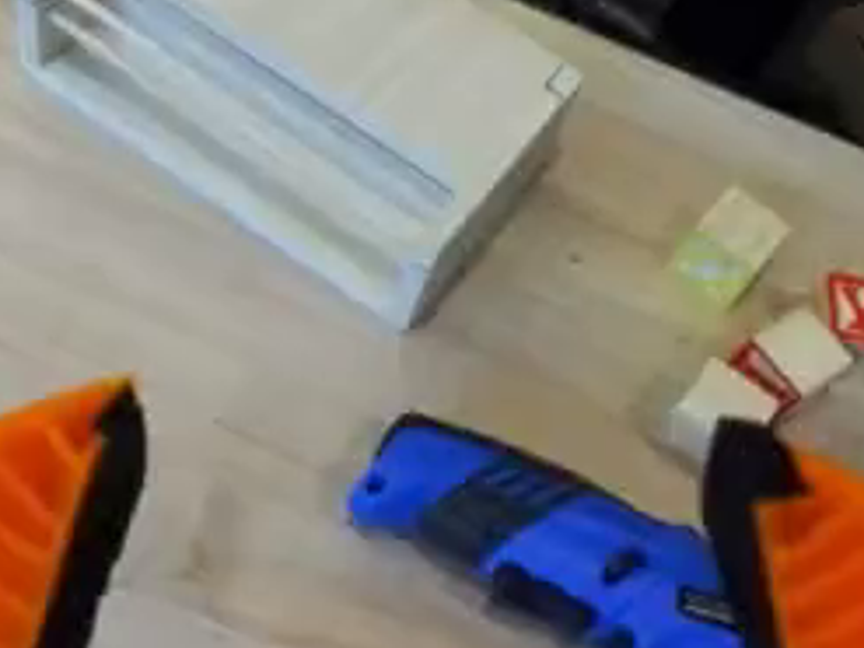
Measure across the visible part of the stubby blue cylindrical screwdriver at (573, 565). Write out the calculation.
True size: about 5.0 cm
Edges: (541, 626), (610, 496)
Apparent size = sqrt((610 - 541)^2 + (626 - 496)^2) = 147 px
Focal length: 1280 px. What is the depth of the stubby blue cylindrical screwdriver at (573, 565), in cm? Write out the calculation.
Distance from the camera = focal length * true size / apparent size = 1280 * 5.0 / 147 = 43.5 cm
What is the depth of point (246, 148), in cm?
48.7
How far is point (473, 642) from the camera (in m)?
0.428
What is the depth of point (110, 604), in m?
0.409
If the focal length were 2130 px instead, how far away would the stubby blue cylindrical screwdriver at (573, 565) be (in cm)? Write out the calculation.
Distance from the camera = focal length * true size / apparent size = 2130 * 5.0 / 147 = 72.4 cm
